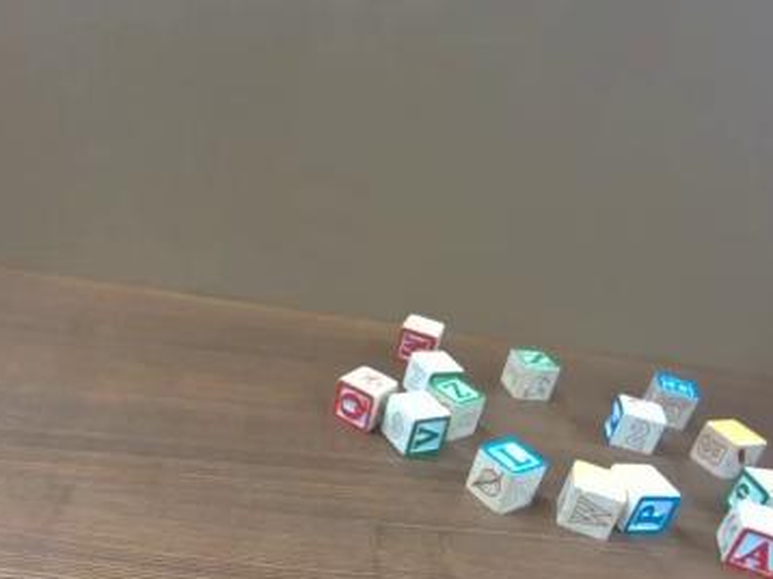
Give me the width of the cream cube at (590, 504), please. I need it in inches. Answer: roughly 1.4in
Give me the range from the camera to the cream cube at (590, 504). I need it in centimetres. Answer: It's roughly 40.0cm from the lens.
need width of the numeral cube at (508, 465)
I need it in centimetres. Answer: Around 3.7cm, I'd say.
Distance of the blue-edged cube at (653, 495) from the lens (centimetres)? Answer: I'd estimate 40.4cm.
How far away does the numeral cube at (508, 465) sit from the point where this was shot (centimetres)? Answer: Maybe 40.5cm.
